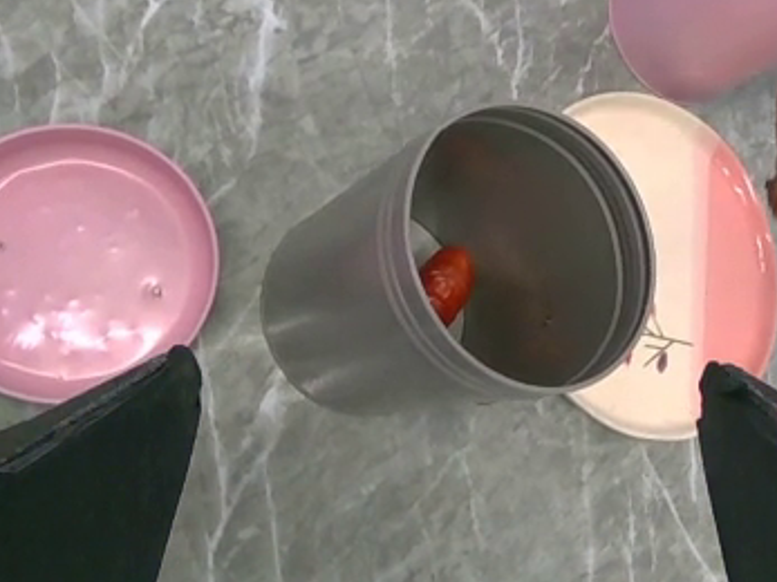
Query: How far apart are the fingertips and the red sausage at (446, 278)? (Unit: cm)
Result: About 27.2 centimetres from the red sausage at (446, 278).
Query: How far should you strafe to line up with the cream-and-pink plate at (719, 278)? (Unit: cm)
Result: 15.4 centimetres to the right, roughly.
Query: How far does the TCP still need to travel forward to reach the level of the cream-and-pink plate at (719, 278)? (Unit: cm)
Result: Close to 27.2 centimetres.
